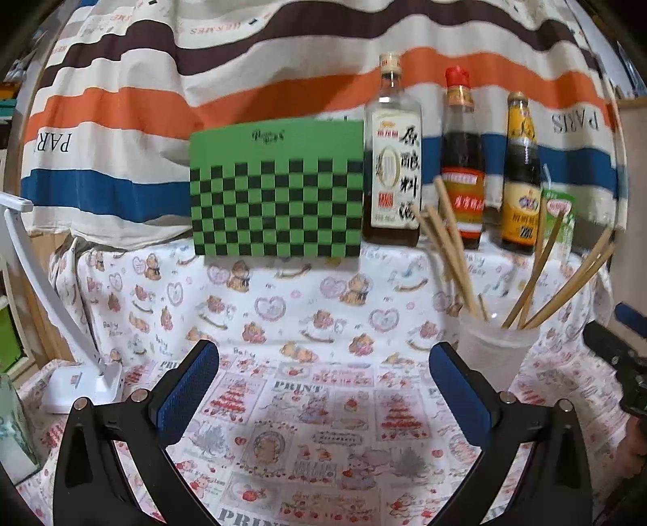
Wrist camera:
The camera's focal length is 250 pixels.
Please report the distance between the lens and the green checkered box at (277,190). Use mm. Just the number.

218

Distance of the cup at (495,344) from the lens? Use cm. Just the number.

17.4

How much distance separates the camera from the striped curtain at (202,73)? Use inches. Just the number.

9.4

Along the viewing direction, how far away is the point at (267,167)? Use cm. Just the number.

21.1

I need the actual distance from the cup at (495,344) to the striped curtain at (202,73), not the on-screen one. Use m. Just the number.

0.480

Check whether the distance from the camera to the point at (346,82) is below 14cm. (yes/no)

no

